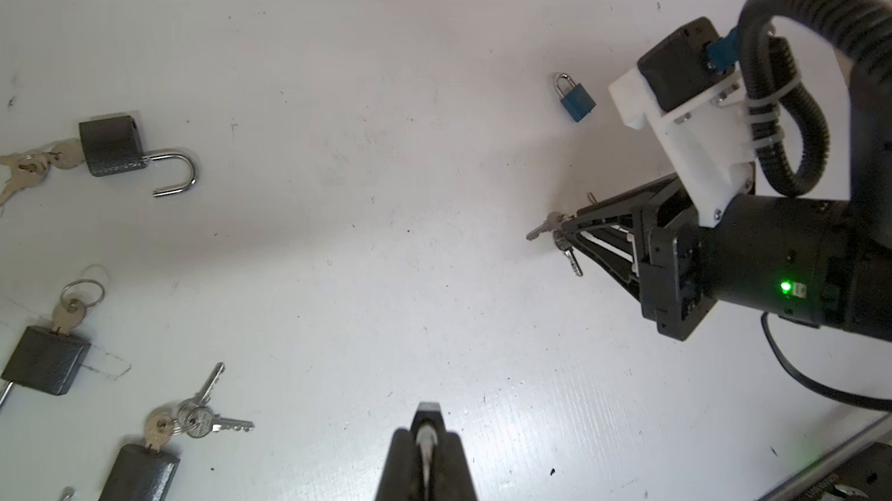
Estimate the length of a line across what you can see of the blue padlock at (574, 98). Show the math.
Real span ≈ 4.5 cm
Endpoints: (557, 74), (587, 115)
Apparent span = √((587 - 557)² + (115 - 74)²) = 51 px
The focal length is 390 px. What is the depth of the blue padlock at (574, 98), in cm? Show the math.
Distance = focal length × real span / apparent span = 390 × 4.5 / 51 = 34.4 cm
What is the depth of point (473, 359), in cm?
29.2
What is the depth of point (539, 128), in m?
0.338
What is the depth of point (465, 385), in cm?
28.7
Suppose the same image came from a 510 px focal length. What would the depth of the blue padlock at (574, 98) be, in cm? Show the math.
Distance = focal length × real span / apparent span = 510 × 4.5 / 51 = 45.0 cm
